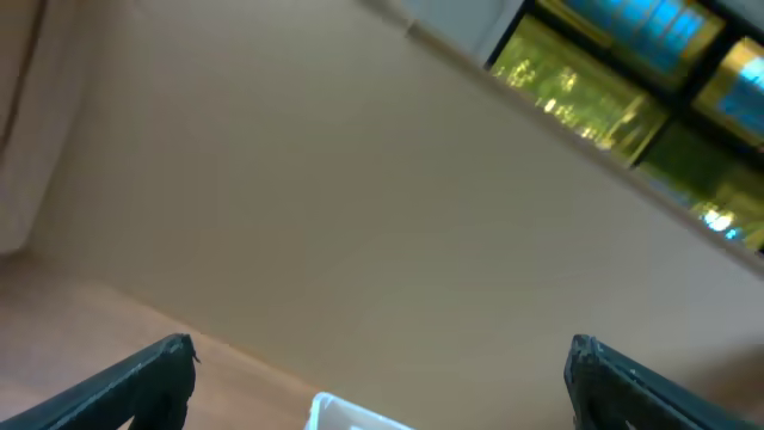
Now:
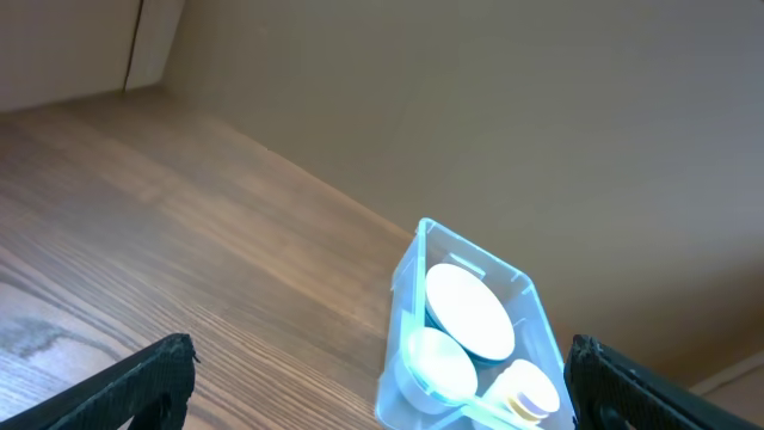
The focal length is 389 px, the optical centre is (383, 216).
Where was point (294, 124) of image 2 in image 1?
[185, 285]
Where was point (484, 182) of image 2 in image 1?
[388, 333]
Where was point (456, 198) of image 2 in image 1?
[362, 350]
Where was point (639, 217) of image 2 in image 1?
[540, 357]
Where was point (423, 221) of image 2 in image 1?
[318, 397]
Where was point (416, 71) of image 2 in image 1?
[308, 232]
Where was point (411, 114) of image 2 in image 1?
[307, 272]
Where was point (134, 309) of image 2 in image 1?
out of view
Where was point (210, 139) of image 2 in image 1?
[82, 313]
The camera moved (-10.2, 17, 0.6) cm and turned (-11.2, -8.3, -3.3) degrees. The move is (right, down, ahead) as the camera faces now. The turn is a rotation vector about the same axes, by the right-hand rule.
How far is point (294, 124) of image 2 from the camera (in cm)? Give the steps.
Match in image 1: (185, 285)
Lens distortion: small
Without the rotation = (185, 285) rotated by (11.2, 8.3, 3.3) degrees = (252, 197)
Disparity in y = 197 − 124 = 73 px
Pixels from centre = 197 − 216 = -19 px
Depth = (focal length × move down − pixels from centre × move ahead) ÷ disparity = (389 × 17 − (-19) × 0.6) ÷ 73 = (6613 − (-11.4)) ÷ 73 = 6624.4 ÷ 73 = 90.7 cm
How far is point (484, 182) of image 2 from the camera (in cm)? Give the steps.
Match in image 1: (388, 333)
Lens distortion: small
Without the rotation = (388, 333) rotated by (11.2, 8.3, 3.3) degrees = (439, 256)
Disparity in y = 256 − 182 = 74 px
Pixels from centre = 256 − 216 = 40 px
Depth = (focal length × move down − pixels from centre × move ahead) ÷ disparity = (389 × 17 − 40 × 0.6) ÷ 74 = (6613 − 24) ÷ 74 = 6589 ÷ 74 = 89.0 cm
